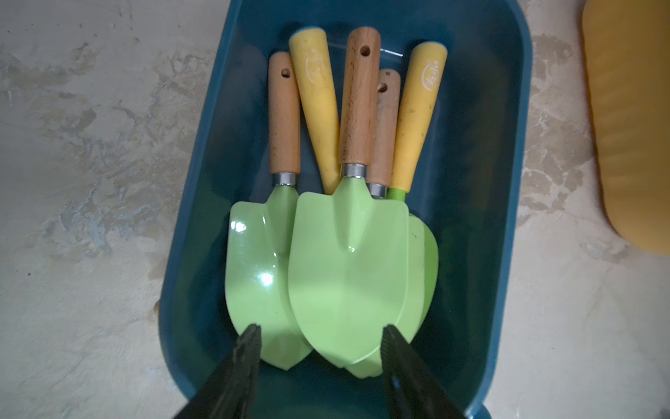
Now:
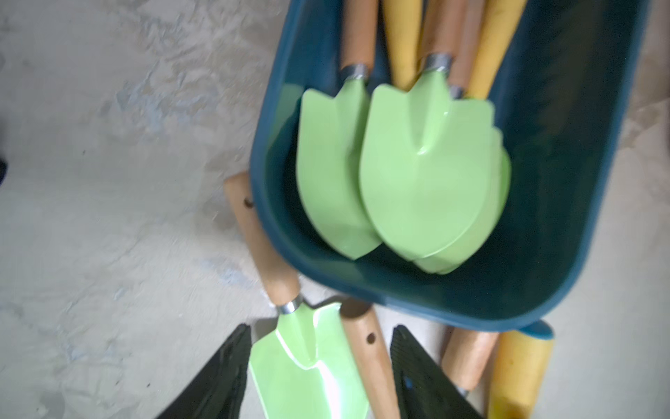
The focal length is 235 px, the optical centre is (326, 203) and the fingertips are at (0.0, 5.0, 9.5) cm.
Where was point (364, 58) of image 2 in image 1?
[288, 167]
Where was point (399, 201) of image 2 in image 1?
[327, 306]
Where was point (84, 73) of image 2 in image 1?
[30, 198]
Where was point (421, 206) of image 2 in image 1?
[349, 307]
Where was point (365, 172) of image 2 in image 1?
[292, 279]
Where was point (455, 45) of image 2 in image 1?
[366, 155]
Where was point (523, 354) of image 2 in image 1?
out of view
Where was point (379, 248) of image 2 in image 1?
[312, 354]
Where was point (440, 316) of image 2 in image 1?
out of view
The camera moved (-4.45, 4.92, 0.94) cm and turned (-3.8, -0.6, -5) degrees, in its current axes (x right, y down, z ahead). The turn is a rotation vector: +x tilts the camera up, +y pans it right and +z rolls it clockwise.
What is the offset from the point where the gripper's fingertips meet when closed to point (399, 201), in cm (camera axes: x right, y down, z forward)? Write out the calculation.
Match in image 1: (327, 306)
Lens distortion: small, but non-square pixels can throw off triangulation
Depth by eye ≈ 13.5 cm
Right of the camera = (x - centre x) * depth / focal length = (399 - 326) * 13.5 / 235 = 4.2 cm
Down from the camera = (y - centre y) * depth / focal length = (201 - 203) * 13.5 / 235 = -0.1 cm
Offset = (right, down, depth) - fingertips = (4.2, -0.1, 13.5) - (0.0, 5.0, 9.5) = (4.2, -5.1, 4.0) cm
Between the fingers? no
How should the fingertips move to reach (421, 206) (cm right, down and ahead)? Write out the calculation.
Match in image 1: (349, 307)
Lens distortion: small
Without the rotation = (349, 307) rotated by (3.8, 0.6, 5) degrees = (343, 291)
Disparity in y = 291 - 206 = 85 px
Pixels from centre = 291 - 203 = 88 px
Depth = (focal length * move down - pixels from centre * move ahead) / disparity = (235 * 4.92 - 88 * 0.94) / 85 = (1156.2 - 82.72) / 85 = 1073.48 / 85 = 12.6 cm
Right of the camera = (x - centre x) * depth / focal length = (421 - 326) * 12.6 / 235 = 5.1 cm
Down from the camera = (y - centre y) * depth / focal length = (206 - 203) * 12.6 / 235 = 0.2 cm
Offset = (right, down, depth) - fingertips = (5.1, 0.2, 12.6) - (0.0, 5.0, 9.5) = (5.1, -4.8, 3.1) cm
Between the fingers? no
